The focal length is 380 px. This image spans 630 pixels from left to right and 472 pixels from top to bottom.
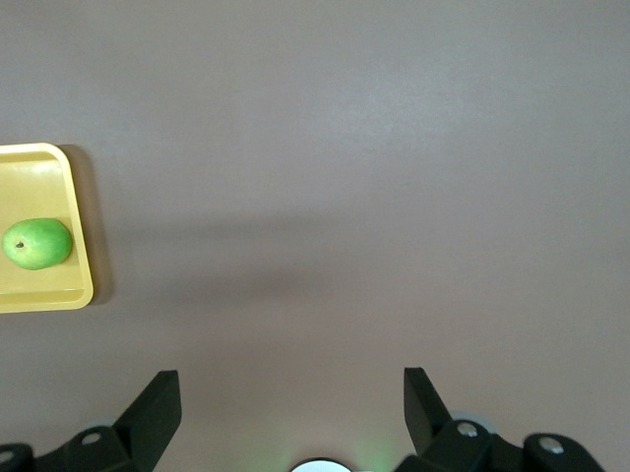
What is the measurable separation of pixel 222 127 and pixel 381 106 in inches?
9.38

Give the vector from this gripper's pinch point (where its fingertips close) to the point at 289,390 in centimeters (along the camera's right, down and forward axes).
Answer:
(-3.7, 20.8, 49.8)

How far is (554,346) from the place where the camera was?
2.044ft

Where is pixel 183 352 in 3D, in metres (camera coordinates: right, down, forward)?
(-0.231, 0.199, 0.656)

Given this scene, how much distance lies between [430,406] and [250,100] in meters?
0.53

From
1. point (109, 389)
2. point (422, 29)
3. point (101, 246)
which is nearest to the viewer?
point (422, 29)

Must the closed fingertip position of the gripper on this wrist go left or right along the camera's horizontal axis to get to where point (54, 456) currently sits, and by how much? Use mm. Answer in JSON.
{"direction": "left", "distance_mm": 62}

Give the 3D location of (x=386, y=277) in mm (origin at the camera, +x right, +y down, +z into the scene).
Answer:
(111, 65, 611)

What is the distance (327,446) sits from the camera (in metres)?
0.68

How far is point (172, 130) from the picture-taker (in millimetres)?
578

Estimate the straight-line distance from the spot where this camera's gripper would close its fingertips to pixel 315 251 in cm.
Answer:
44.5

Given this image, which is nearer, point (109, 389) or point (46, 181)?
point (46, 181)

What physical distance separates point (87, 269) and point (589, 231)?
0.79 m

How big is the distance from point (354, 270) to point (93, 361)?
490 mm

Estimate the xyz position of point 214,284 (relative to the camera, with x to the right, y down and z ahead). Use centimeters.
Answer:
(-17.0, 7.8, 62.7)

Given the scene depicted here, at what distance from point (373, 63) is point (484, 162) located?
220mm

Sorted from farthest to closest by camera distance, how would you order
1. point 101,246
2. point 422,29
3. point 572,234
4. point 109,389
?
point 109,389, point 101,246, point 572,234, point 422,29

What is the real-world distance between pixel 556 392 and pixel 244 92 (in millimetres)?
706

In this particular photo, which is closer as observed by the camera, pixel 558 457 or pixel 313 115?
pixel 558 457

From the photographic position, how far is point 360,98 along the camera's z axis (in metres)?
0.56

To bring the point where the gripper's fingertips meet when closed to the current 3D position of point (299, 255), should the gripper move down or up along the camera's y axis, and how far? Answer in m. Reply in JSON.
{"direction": "up", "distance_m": 0.032}

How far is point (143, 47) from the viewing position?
555 mm

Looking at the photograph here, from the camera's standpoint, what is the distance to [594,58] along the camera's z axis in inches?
20.87

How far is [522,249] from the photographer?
1.941 feet

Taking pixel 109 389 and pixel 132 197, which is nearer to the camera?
pixel 132 197

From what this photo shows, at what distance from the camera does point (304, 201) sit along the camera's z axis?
592mm

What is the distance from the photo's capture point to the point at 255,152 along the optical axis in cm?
57.9
